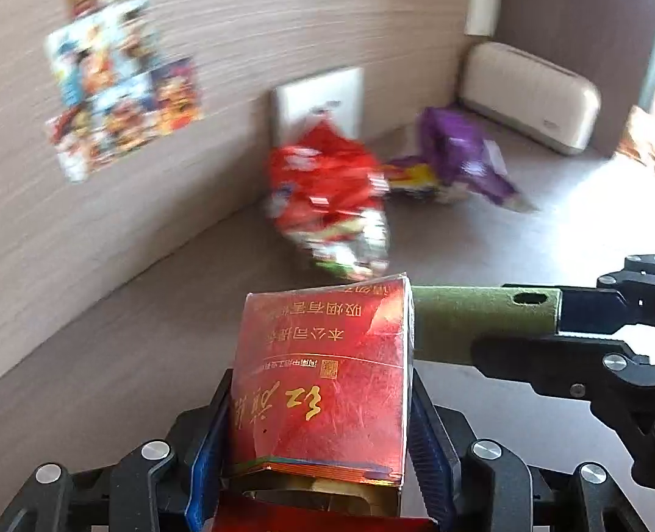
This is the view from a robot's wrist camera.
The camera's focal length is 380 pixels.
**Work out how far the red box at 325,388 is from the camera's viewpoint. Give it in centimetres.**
8.3 centimetres

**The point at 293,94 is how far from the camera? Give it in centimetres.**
23.4 centimetres

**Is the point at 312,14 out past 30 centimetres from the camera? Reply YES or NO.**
NO

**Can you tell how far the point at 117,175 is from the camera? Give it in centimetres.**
17.8 centimetres

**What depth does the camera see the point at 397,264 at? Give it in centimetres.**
23.9 centimetres

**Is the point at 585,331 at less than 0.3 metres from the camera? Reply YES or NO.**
YES

